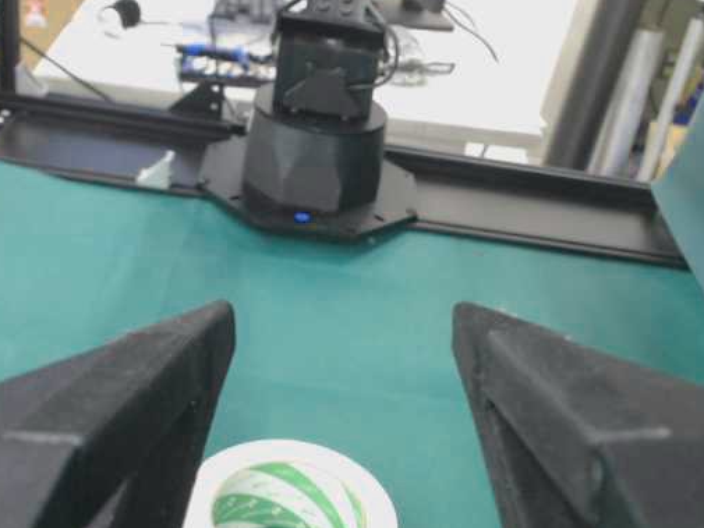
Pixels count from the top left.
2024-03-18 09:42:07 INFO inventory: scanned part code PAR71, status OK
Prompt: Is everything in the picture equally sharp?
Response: No, the image is a bit soft overall, and the jaws up close look blurry.

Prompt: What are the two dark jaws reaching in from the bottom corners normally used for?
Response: Gripping and picking up objects

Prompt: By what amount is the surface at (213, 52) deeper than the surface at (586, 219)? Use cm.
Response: 36.1

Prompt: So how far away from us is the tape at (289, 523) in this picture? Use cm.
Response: 50.5

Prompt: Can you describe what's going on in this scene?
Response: Two dark gripper jaws reach over a teal-green surface, with a round white item holding something green and white striped between them. Beyond it, a black robot-like base is mounted on a dark frame. A cluttered white table with cables and tools is in the background.

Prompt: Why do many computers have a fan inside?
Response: The fan moves air over hot parts to keep them from overheating.

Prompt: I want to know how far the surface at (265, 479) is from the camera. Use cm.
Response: 48.5

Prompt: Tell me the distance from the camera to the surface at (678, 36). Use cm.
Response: 355.1

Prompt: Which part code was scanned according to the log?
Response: PAR71

